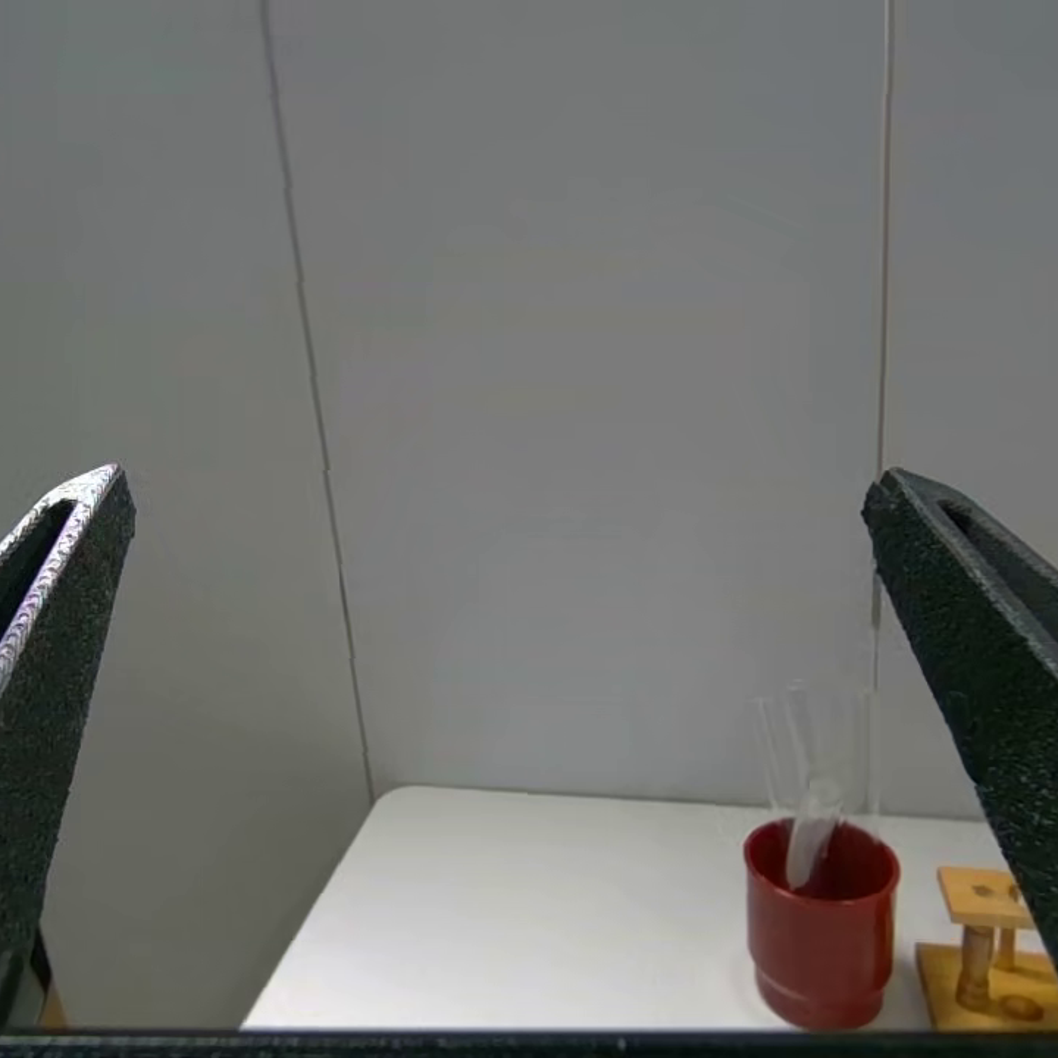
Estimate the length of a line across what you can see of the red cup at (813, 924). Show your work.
Physical span ≈ 7.4 cm
Edges: (748, 920), (892, 929)
Span in pixels = √((892 - 748)² + (929 - 920)²) = 144 px
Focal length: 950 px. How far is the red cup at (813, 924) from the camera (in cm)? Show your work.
Distance = focal length × physical span / span in pixels = 950 × 7.4 / 144 = 48.8 cm
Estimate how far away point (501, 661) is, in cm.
76.5
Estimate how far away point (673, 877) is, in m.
0.656
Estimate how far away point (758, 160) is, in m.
0.592
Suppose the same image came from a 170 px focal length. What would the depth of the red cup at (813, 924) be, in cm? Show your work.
Distance = focal length × physical span / span in pixels = 170 × 7.4 / 144 = 8.7 cm
